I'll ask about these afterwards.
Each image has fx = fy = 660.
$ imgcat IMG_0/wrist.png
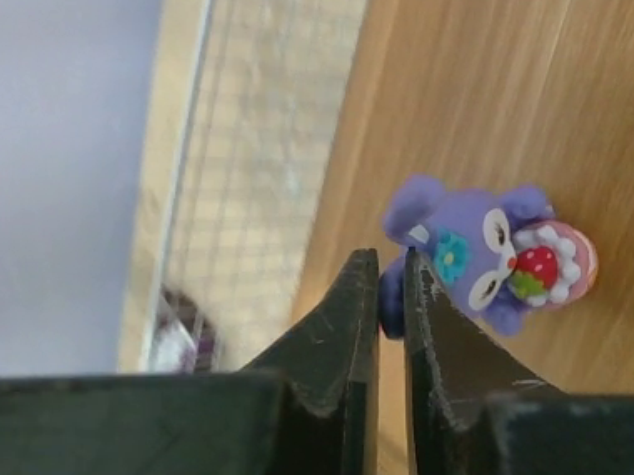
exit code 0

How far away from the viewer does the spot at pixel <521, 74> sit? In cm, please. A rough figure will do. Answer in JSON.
{"value_cm": 22}

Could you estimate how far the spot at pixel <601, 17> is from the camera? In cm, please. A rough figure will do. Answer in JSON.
{"value_cm": 19}

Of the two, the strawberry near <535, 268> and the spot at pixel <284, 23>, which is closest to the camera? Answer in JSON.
{"value": "strawberry near <535, 268>"}

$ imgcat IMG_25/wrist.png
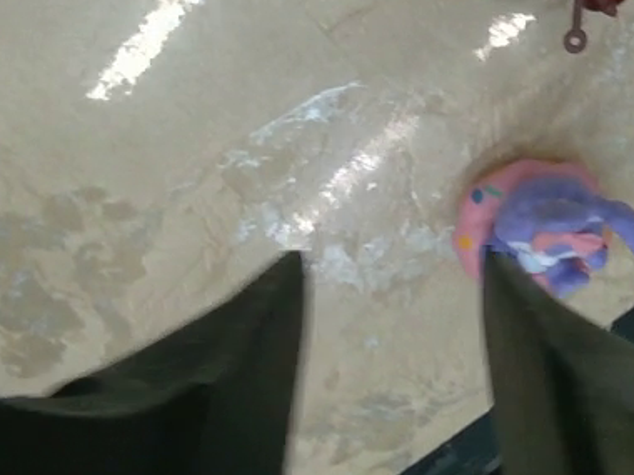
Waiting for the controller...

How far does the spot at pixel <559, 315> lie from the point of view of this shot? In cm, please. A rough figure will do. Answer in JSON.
{"value_cm": 10}

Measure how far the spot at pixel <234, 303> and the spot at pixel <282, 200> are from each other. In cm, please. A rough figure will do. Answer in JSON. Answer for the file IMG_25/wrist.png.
{"value_cm": 16}

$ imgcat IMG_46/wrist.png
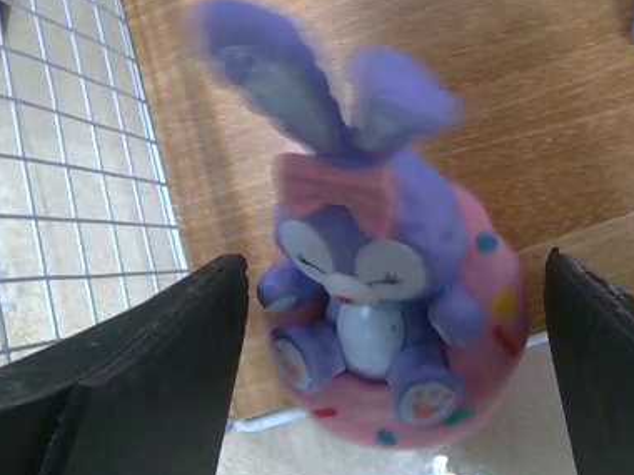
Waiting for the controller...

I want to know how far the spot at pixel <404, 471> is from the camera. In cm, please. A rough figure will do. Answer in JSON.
{"value_cm": 18}

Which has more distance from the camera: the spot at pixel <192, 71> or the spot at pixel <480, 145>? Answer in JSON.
{"value": "spot at pixel <192, 71>"}

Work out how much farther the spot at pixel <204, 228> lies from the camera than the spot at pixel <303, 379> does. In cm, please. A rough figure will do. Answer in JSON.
{"value_cm": 5}

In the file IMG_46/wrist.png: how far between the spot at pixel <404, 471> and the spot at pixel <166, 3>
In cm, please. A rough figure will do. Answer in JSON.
{"value_cm": 15}

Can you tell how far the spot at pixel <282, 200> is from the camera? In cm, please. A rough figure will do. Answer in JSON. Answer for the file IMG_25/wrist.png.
{"value_cm": 28}

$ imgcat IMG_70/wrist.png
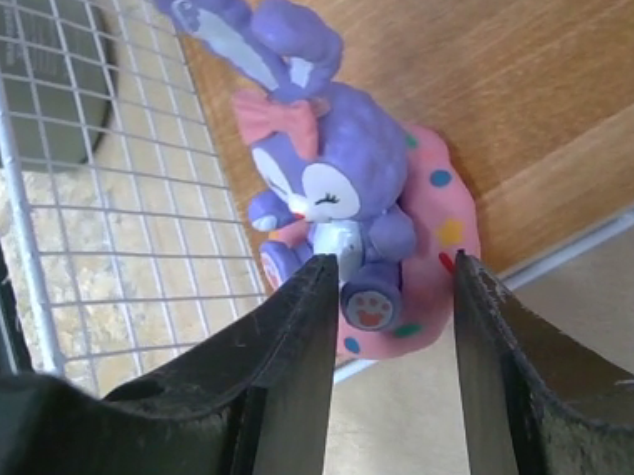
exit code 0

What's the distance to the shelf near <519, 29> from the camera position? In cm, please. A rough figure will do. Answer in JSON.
{"value_cm": 16}

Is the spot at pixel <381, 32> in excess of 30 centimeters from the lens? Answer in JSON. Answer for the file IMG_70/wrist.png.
{"value": false}

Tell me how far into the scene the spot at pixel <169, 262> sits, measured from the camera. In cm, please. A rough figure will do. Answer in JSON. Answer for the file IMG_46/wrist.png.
{"value_cm": 20}

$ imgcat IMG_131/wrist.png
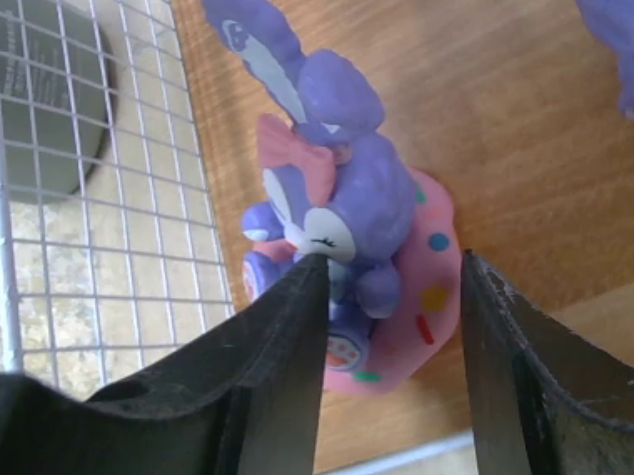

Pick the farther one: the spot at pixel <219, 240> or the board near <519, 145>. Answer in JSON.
{"value": "spot at pixel <219, 240>"}

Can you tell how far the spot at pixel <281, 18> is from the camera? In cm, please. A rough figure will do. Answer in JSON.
{"value_cm": 13}

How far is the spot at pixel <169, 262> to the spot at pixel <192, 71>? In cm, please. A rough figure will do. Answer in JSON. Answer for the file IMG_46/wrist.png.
{"value_cm": 6}

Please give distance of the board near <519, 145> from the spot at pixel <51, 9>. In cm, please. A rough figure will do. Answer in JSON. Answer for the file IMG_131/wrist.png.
{"value_cm": 19}

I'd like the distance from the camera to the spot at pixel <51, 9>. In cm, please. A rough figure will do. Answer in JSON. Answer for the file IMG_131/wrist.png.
{"value_cm": 26}

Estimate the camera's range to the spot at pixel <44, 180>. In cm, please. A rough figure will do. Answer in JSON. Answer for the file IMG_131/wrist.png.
{"value_cm": 26}

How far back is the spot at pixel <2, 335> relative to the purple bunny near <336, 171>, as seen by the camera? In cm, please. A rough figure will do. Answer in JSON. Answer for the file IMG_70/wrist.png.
{"value_cm": 20}

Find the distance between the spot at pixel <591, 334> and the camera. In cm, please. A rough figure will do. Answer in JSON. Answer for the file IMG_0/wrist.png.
{"value_cm": 21}

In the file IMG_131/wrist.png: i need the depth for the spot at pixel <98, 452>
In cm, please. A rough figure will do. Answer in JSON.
{"value_cm": 5}

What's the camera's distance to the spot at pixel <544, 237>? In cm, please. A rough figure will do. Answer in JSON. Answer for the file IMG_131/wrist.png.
{"value_cm": 16}

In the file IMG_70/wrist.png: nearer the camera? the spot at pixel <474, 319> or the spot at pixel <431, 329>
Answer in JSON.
{"value": "spot at pixel <474, 319>"}

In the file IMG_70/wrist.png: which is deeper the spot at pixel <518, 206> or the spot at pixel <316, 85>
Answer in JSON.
{"value": "spot at pixel <518, 206>"}

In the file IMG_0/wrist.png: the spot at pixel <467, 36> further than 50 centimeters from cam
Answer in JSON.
{"value": false}

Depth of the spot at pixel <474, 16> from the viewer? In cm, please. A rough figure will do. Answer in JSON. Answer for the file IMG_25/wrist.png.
{"value_cm": 22}

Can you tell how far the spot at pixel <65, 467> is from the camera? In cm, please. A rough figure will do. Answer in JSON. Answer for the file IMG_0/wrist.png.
{"value_cm": 3}

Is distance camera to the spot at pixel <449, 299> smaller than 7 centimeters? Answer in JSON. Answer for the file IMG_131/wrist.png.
{"value": false}

